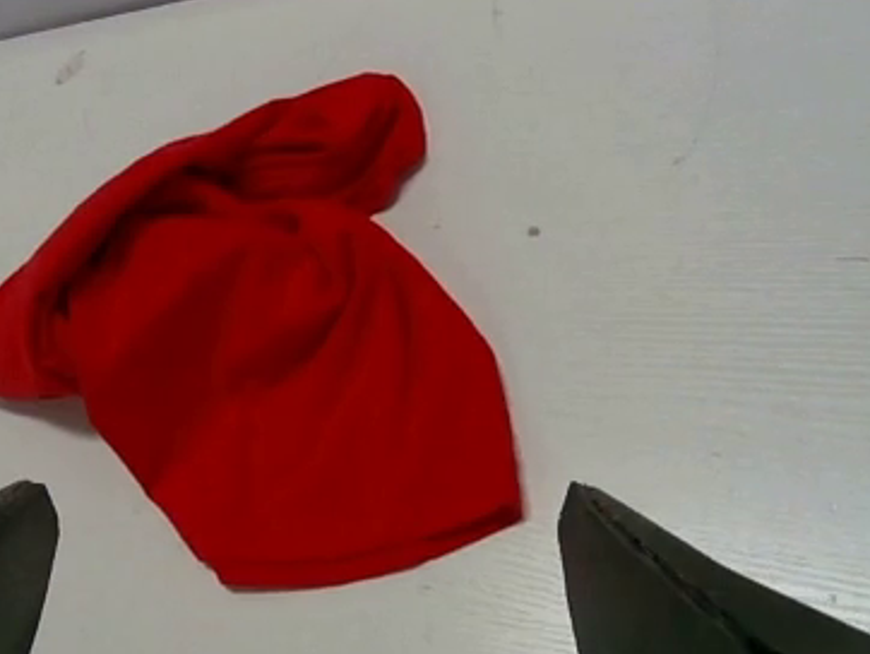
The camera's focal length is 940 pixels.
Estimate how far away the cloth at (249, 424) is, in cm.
48.1
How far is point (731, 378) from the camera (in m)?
0.380
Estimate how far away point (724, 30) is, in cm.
45.6
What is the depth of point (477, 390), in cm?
43.3
